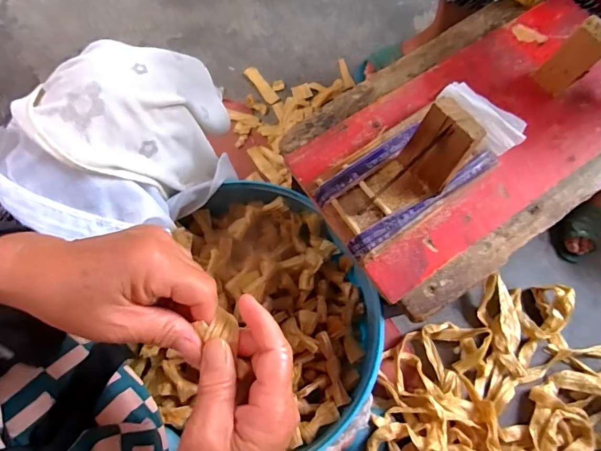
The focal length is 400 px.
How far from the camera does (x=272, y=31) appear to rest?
95.4cm

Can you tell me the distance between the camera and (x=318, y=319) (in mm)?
455

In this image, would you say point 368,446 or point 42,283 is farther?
point 368,446

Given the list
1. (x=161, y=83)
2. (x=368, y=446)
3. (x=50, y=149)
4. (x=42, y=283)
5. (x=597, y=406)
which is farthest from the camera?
(x=597, y=406)

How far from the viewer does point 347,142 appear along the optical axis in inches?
15.27

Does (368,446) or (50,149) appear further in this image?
(368,446)

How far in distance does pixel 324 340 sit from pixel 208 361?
21.4 cm

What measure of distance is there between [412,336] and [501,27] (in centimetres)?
53.1

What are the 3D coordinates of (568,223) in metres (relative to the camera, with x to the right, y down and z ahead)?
(0.535, -0.004, 0.804)

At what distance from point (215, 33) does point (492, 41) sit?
697mm

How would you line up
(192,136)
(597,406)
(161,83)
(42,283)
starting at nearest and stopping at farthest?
(42,283) < (161,83) < (192,136) < (597,406)

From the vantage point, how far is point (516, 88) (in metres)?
0.418

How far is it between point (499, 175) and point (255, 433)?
0.315 meters

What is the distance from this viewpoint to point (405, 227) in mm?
344

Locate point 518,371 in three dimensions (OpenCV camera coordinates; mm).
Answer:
(396, 265, 731)

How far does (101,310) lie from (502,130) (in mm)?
373

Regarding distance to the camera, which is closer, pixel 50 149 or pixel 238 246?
pixel 50 149

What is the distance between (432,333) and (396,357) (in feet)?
0.275

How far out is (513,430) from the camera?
711 mm

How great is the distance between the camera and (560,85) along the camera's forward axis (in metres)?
0.400

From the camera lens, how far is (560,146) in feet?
1.308

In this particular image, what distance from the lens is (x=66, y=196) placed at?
1.211ft

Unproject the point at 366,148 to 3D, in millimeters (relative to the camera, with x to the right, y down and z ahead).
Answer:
(61, -70, 367)
